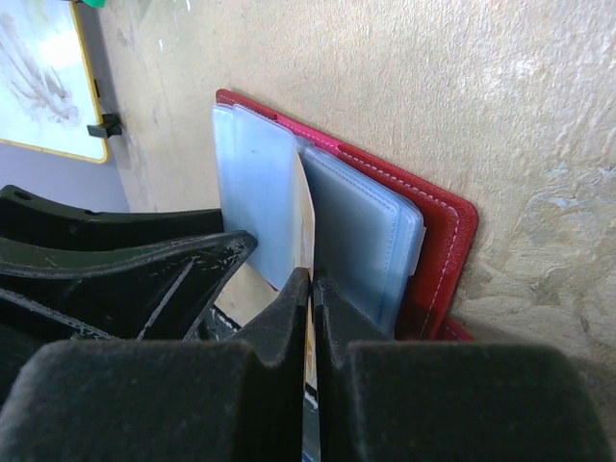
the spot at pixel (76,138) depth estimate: 19.5 inches
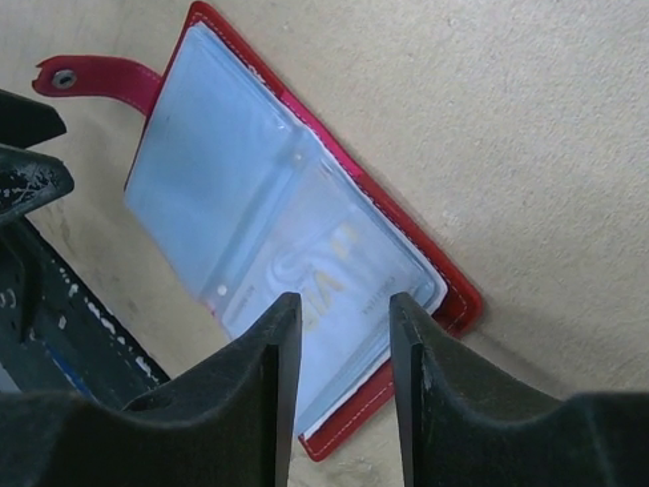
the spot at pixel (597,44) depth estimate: 4.8 inches
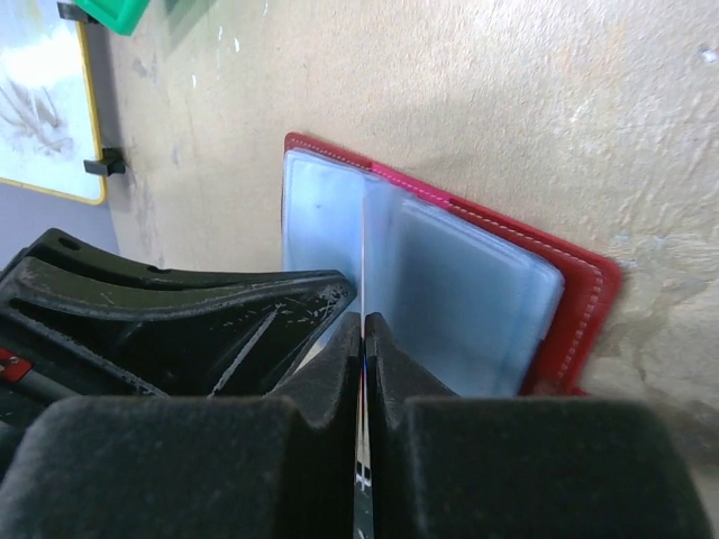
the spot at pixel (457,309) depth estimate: 6.1 inches
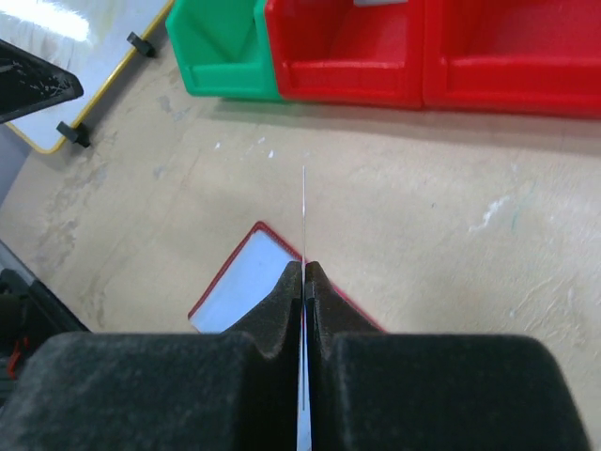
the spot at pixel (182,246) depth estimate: 13.7 inches
